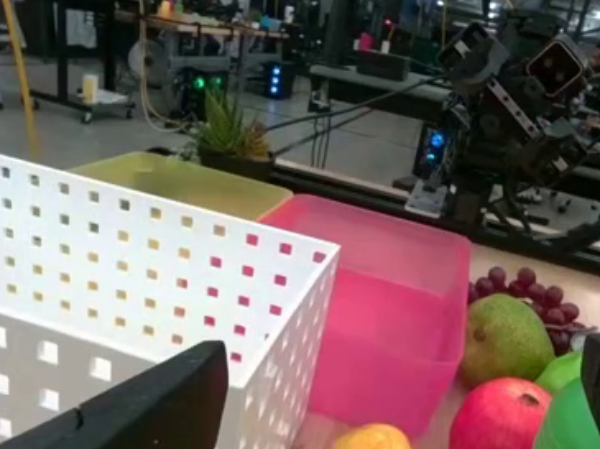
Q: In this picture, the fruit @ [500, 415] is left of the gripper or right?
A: right
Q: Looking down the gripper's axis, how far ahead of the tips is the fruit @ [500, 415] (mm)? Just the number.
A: 148
